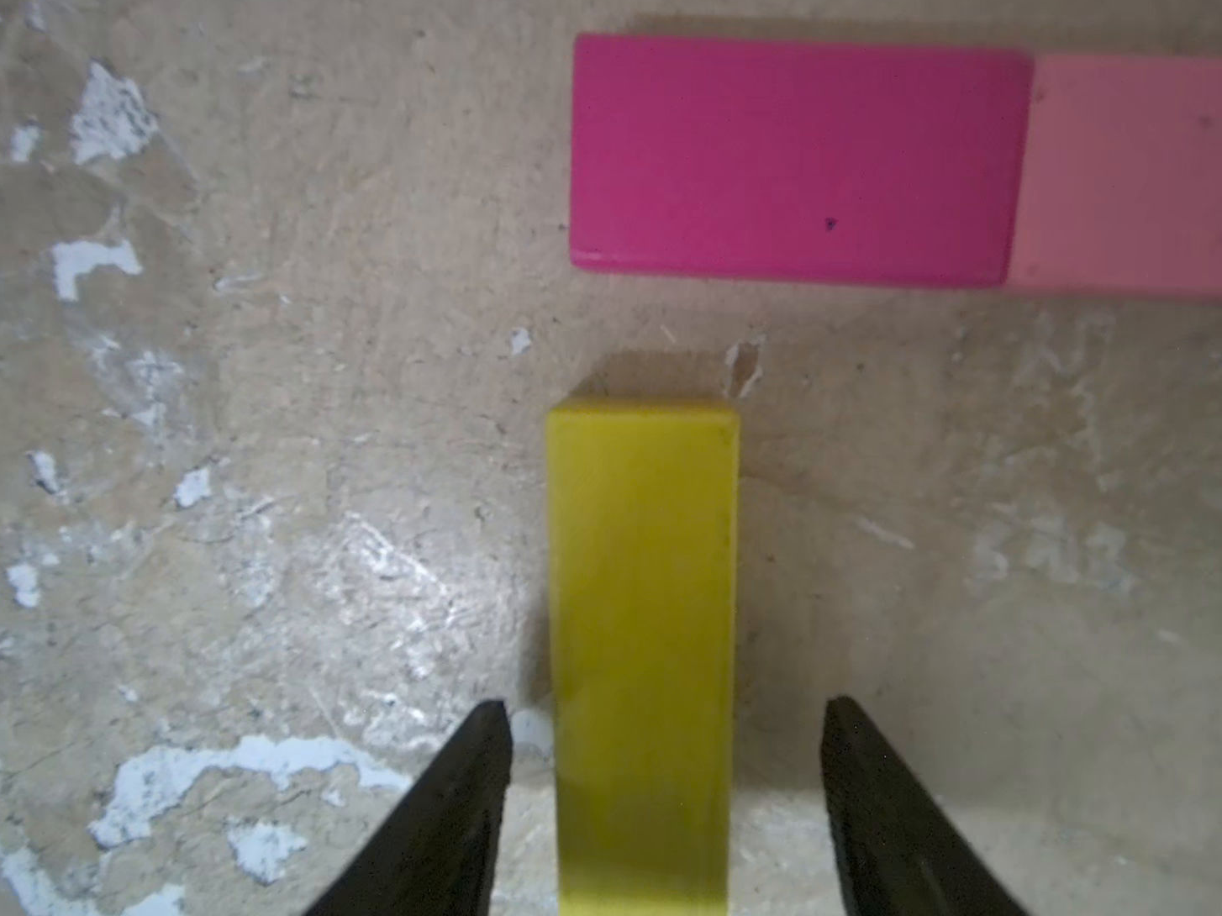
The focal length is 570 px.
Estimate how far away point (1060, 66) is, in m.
0.074
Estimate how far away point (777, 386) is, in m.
0.095
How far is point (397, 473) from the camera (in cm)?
10.1
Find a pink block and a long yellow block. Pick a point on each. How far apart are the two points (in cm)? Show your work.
Pink block: at (1210, 175), depth ~ 7.5 cm
Long yellow block: at (639, 462), depth ~ 8.3 cm
Offset in the image plane ~ 8.4 cm
Depth offset = 8.3 - 7.5 = 0.8 cm
Total distance = sqrt(offset in the image plane**2 + depth offset**2) = sqrt(8.4**2 + 0.8**2) = 8.4 cm
